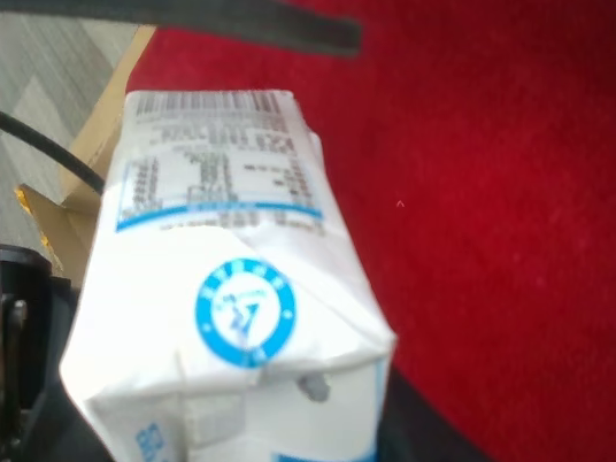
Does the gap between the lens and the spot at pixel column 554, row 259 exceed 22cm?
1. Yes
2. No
1. Yes

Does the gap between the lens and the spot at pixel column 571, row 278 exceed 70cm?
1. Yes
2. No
2. No

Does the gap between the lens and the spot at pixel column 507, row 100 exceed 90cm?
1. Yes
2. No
2. No

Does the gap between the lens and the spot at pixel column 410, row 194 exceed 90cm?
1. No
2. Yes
1. No

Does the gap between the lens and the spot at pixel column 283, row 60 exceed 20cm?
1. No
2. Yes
2. Yes

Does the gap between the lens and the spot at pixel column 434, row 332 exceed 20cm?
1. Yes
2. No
1. Yes

